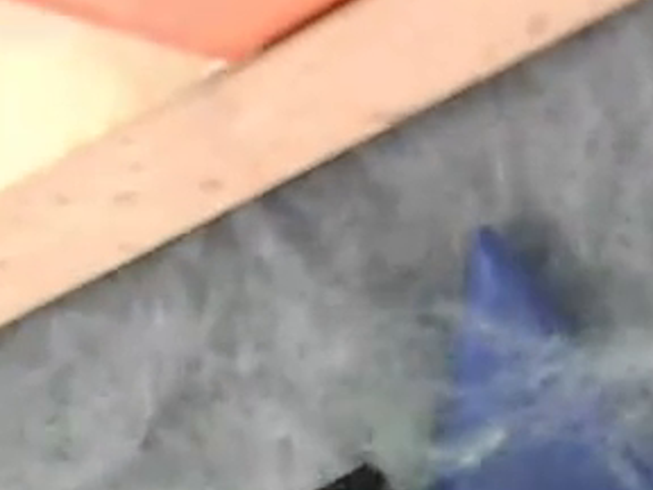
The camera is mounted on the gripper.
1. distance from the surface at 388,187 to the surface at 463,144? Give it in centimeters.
about 0.9 cm
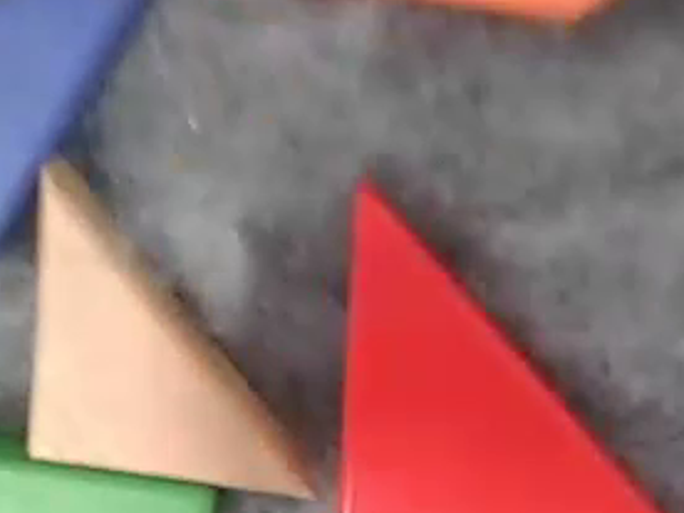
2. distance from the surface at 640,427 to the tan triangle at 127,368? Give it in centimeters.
about 6.2 cm
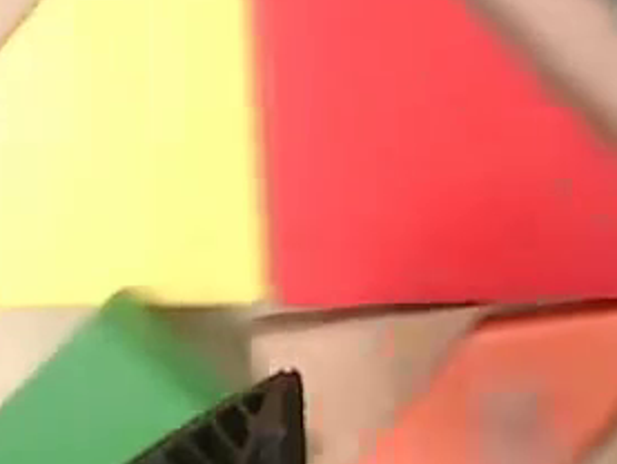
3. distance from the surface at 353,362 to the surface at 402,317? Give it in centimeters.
about 1.0 cm
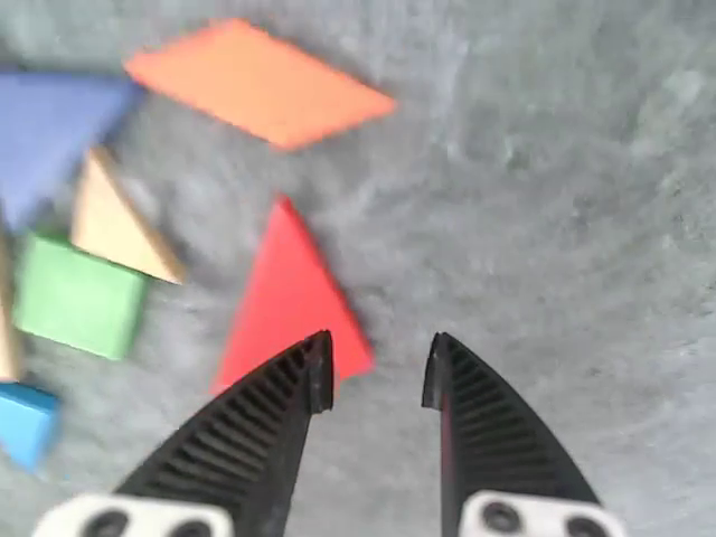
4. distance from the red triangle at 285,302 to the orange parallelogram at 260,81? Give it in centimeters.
about 7.3 cm
